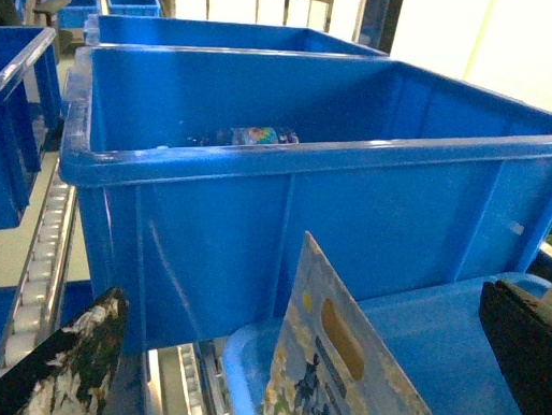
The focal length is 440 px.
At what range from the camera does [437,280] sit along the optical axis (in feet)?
1.364

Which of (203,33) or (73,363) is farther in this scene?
(203,33)

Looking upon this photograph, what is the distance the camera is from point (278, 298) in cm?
34.7

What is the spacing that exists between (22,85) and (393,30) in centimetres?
61.7

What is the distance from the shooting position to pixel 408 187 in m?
0.338

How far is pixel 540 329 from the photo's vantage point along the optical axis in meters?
0.082

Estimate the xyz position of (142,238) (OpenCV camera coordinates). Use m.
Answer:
(-0.084, 0.019, 0.272)

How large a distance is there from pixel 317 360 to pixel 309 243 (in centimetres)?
6.5

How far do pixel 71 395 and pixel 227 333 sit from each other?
0.942ft

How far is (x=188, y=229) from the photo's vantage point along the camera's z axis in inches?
11.06

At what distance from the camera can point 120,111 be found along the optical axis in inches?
21.64

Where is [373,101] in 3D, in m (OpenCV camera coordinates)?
(0.155, -0.169, 0.691)

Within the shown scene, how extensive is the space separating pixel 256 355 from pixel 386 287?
0.442ft

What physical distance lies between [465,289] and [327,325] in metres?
0.245

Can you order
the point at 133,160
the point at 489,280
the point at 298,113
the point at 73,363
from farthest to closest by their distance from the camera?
the point at 298,113, the point at 489,280, the point at 133,160, the point at 73,363

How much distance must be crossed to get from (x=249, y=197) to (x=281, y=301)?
10.8cm

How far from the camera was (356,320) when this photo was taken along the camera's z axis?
200 millimetres

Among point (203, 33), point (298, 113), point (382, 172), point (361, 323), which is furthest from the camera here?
point (203, 33)

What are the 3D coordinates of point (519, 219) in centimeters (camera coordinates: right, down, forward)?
(23.5, 1.2, 41.8)

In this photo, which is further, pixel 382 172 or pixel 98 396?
pixel 382 172

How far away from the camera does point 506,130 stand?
1.617ft

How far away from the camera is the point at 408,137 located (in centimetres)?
65.9
